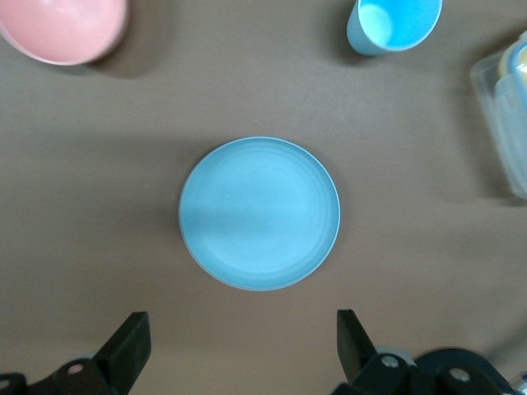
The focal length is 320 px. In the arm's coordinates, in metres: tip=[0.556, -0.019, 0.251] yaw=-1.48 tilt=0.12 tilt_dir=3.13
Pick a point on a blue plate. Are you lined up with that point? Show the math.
Blue plate: at (260, 207)
Where the gripper would land: (257, 199)
Gap right in the picture ≈ 0.004 m
Gap up in the picture ≈ -0.010 m
Picture right, in the arm's axes = (cos(yaw), sin(yaw)) = (cos(-1.48), sin(-1.48)) = (0.091, -0.996)
Picture up, in the arm's axes = (-sin(yaw), cos(yaw)) = (0.996, 0.091)
Move = gap right * picture right + gap up * picture up = 0.004 * (0.091, -0.996) + (-0.010) * (0.996, 0.091) = (-0.010, -0.005) m
New position = tip + move = (0.556, -0.019) + (-0.010, -0.005) = (0.546, -0.024) m
Distance to move = sqrt((-0.010)^2 + (-0.005)^2) = 0.011 m
Lined up (within 0.02 m)? 0.011 < 0.02, so yes
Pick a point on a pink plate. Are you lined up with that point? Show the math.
Pink plate: at (58, 32)
Where the gripper would land: (257, 199)
Gap right in the picture ≈ -0.216 m
Gap up in the picture ≈ 0.195 m
Picture right, in the arm's axes = (cos(yaw), sin(yaw)) = (cos(-1.48), sin(-1.48)) = (0.091, -0.996)
Picture up, in the arm's axes = (-sin(yaw), cos(yaw)) = (0.996, 0.091)
Move = gap right * picture right + gap up * picture up = -0.216 * (0.091, -0.996) + 0.195 * (0.996, 0.091) = (0.175, 0.233) m
New position = tip + move = (0.556, -0.019) + (0.175, 0.233) = (0.731, 0.214) m
Distance to move = sqrt(0.175^2 + 0.233^2) = 0.291 m
Lined up (within 0.02 m)? 0.291 >= 0.02, so no
